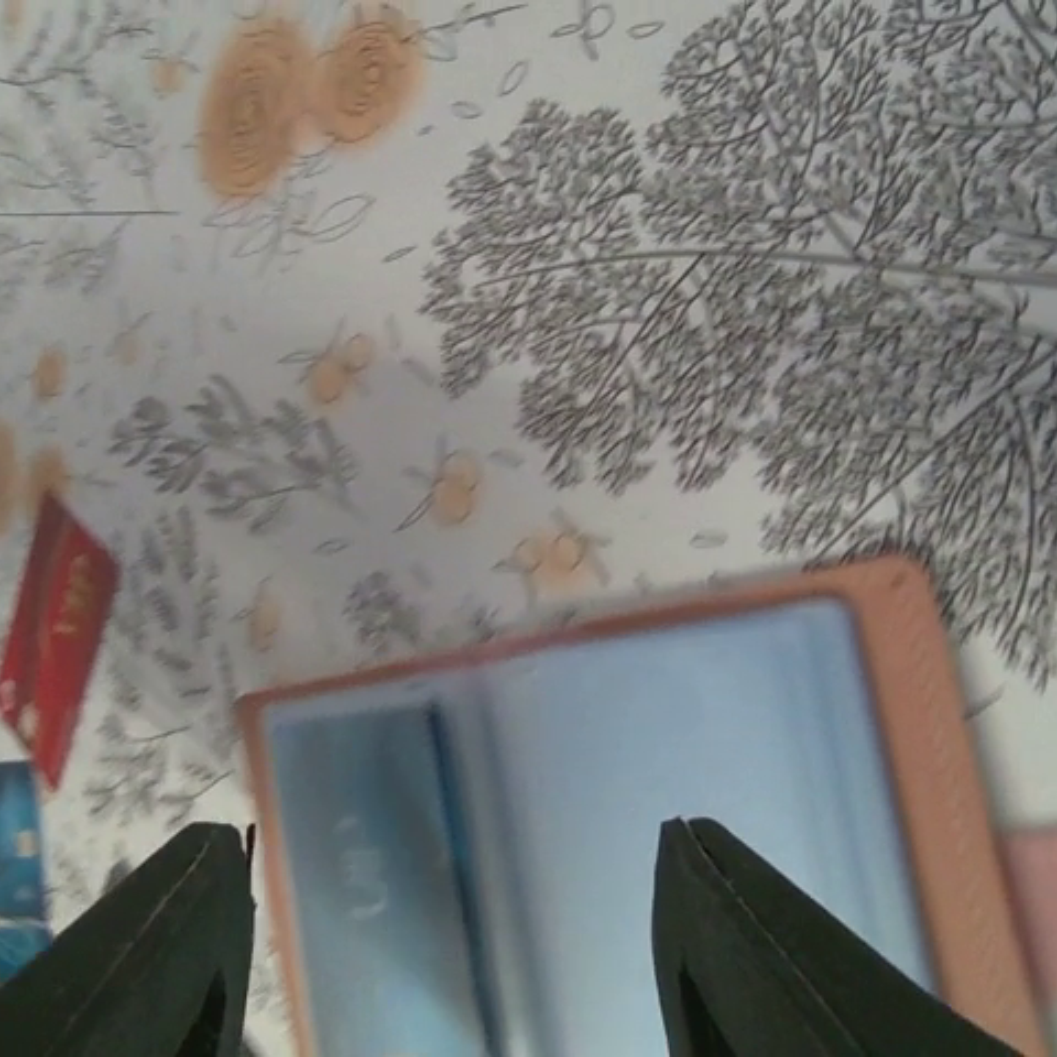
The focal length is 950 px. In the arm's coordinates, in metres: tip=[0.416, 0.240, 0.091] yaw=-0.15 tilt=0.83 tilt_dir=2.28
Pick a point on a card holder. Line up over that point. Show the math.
Card holder: at (650, 793)
Going straight down, the gripper lands at: (764, 769)
Offset right in the picture ~ -0.018 m
Offset up in the picture ~ -0.006 m
Picture right, in the arm's axes = (cos(yaw), sin(yaw)) = (cos(-0.15), sin(-0.15)) = (0.989, -0.149)
Picture up, in the arm's axes = (-sin(yaw), cos(yaw)) = (0.149, 0.989)
Move = offset right * picture right + offset up * picture up = -0.018 * (0.989, -0.149) + (-0.006) * (0.149, 0.989) = (-0.019, -0.003) m
Goal = tip + move = (0.416, 0.240) + (-0.019, -0.003) = (0.397, 0.237) m
Distance to move = sqrt((-0.019)**2 + (-0.003)**2) = 0.019 m
Lined up already (within 0.02 m)? 0.019 < 0.02, so yes
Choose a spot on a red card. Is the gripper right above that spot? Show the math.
Red card: at (53, 628)
Going straight down, the gripper lands at: (764, 769)
Offset right in the picture ~ -0.235 m
Offset up in the picture ~ 0.018 m
Picture right, in the arm's axes = (cos(yaw), sin(yaw)) = (cos(-0.15), sin(-0.15)) = (0.989, -0.149)
Picture up, in the arm's axes = (-sin(yaw), cos(yaw)) = (0.149, 0.989)
Move = offset right * picture right + offset up * picture up = -0.235 * (0.989, -0.149) + 0.018 * (0.149, 0.989) = (-0.230, 0.053) m
Goal = tip + move = (0.416, 0.240) + (-0.230, 0.053) = (0.186, 0.293) m
Distance to move = sqrt((-0.230)**2 + 0.053**2) = 0.236 m
Lined up (within 0.02 m)? 0.236 >= 0.02, so no
